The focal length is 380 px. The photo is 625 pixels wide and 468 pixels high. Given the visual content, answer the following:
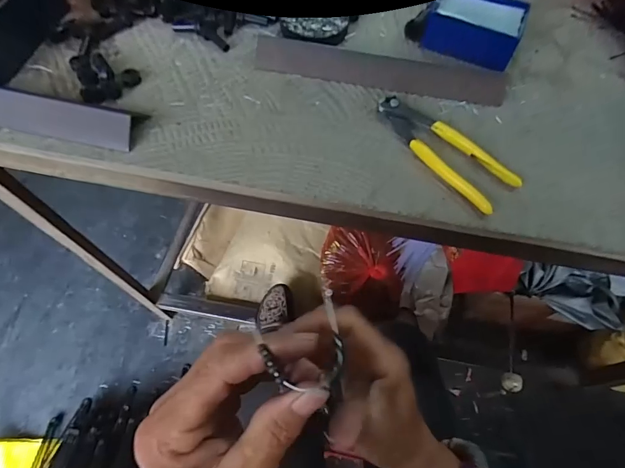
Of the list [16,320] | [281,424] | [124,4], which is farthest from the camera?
[16,320]

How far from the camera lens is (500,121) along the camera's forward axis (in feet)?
1.383

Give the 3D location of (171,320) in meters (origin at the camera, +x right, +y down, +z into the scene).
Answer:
(-0.404, 0.249, 1.129)

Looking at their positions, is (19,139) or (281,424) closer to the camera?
(281,424)

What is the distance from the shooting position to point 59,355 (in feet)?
3.595

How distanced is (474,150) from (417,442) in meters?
0.280

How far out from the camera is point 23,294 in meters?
1.200

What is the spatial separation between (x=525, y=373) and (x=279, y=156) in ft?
3.416

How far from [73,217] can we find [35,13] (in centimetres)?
101.5

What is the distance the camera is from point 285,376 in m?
0.179

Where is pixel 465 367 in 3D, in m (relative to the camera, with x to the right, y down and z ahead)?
(0.435, 0.378, 1.050)

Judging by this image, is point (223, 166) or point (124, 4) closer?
point (223, 166)

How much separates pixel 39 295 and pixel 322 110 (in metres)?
1.179

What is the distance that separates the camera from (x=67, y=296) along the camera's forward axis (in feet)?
3.921

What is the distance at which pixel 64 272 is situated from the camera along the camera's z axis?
4.056 ft

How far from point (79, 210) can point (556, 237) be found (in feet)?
4.605

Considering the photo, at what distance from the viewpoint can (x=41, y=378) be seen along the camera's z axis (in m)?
1.074

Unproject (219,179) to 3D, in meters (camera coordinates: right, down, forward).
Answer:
(-0.088, -0.052, 0.369)

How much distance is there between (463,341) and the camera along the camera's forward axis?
1.107 metres

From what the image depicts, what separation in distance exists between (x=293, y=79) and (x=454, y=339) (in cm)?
95.7

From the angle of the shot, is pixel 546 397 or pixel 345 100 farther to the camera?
pixel 546 397

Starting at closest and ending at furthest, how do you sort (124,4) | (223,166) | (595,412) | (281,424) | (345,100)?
1. (281,424)
2. (223,166)
3. (345,100)
4. (124,4)
5. (595,412)

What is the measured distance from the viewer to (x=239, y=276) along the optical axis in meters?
1.064
